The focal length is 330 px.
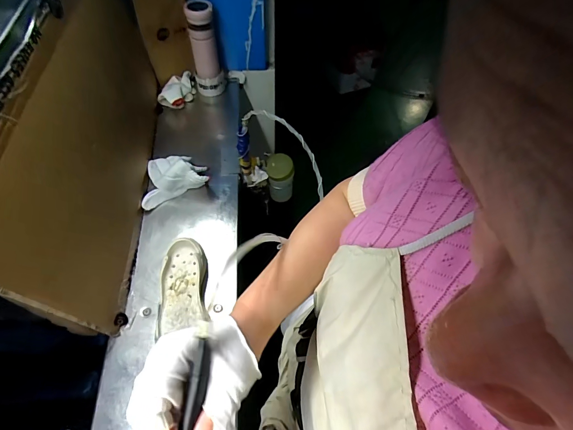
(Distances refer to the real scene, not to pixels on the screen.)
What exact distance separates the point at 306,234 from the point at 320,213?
3.1 cm

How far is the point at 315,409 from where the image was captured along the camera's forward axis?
0.948 ft

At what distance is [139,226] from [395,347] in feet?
2.16

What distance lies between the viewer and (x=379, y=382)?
0.21 meters

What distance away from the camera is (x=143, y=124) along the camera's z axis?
817mm

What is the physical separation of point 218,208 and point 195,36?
0.45 m

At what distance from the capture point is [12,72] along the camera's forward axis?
396 mm

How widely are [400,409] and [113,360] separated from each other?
571 millimetres

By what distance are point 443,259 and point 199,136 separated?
84.1 cm

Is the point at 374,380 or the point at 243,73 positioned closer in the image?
the point at 374,380

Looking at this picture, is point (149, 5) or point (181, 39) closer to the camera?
point (149, 5)

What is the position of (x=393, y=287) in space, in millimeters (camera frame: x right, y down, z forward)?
(76, 51, 235)

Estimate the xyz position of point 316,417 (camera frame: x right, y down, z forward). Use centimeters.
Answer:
(2.6, 17.1, 28.0)

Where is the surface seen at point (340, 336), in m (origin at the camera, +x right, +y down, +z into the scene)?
(0.045, 0.100, 0.272)

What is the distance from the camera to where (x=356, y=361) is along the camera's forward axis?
238 millimetres

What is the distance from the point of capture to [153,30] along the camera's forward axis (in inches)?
32.68

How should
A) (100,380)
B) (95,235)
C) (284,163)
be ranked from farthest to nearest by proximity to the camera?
(284,163), (95,235), (100,380)

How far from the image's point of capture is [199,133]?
0.95 meters

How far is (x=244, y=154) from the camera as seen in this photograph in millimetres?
785

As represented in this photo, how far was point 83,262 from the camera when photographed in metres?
0.70

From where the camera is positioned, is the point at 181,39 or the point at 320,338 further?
the point at 181,39

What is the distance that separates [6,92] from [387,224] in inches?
17.70

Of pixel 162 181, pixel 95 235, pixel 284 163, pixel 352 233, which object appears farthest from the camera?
pixel 284 163
